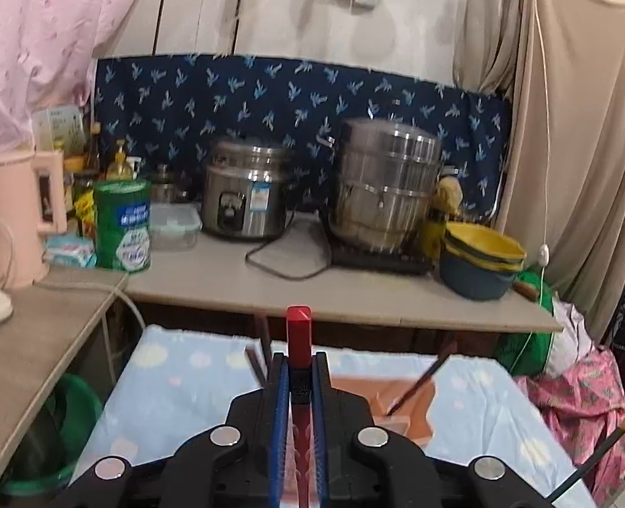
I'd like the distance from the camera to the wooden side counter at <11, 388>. approximately 34.3cm
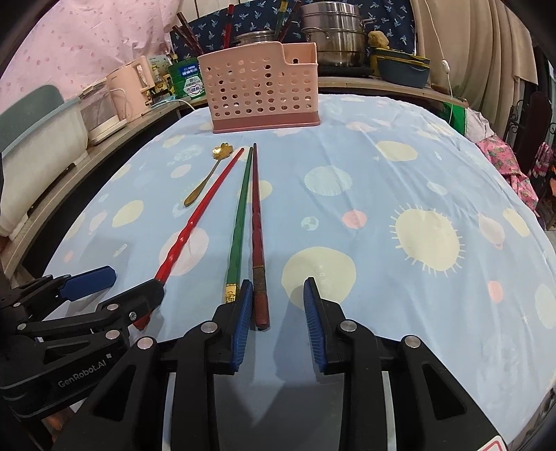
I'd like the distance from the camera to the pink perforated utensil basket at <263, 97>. approximately 28.3cm
